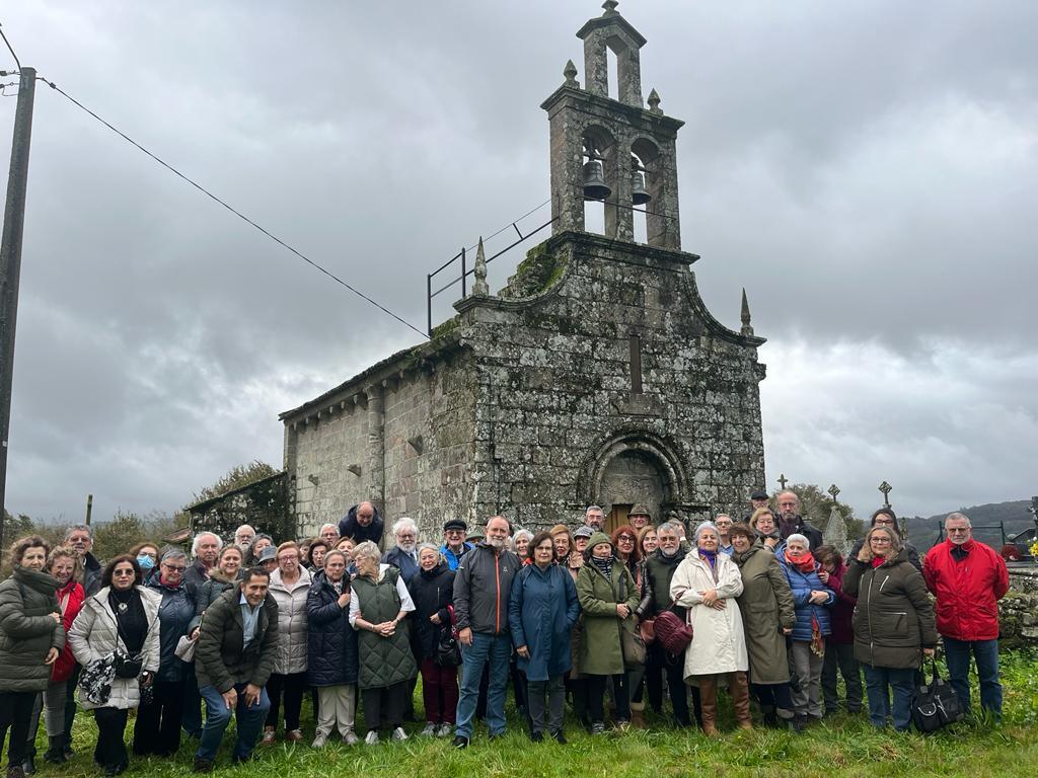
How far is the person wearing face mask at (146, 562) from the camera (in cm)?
737.7
